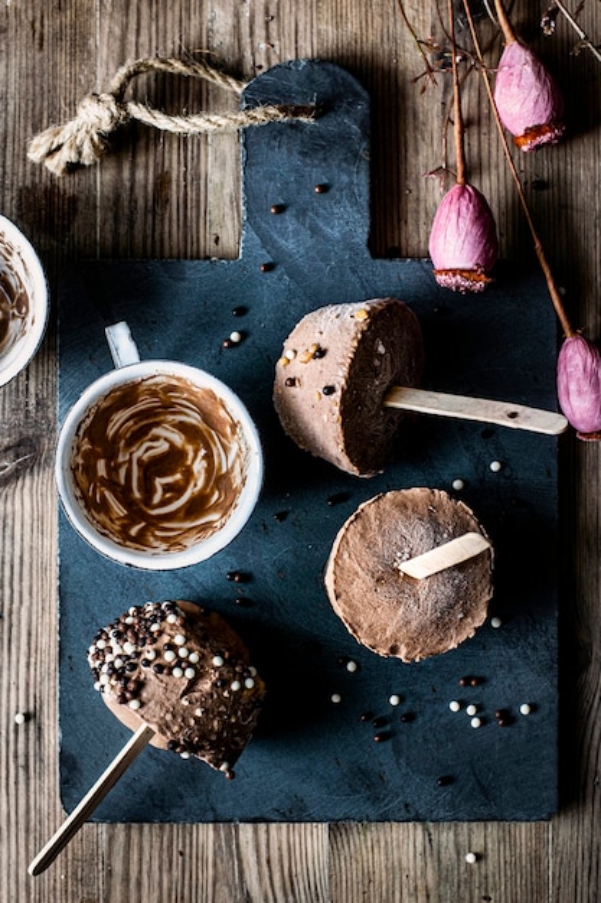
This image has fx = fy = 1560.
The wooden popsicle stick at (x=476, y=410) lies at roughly 0.637 meters from the camera.
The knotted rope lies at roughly 0.655 meters from the camera.
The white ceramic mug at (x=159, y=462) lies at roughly 0.670 meters from the camera.
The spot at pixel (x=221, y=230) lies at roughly 0.675 meters from the camera.
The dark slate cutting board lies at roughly 0.668 meters from the camera.
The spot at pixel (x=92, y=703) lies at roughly 0.665 meters from the camera.
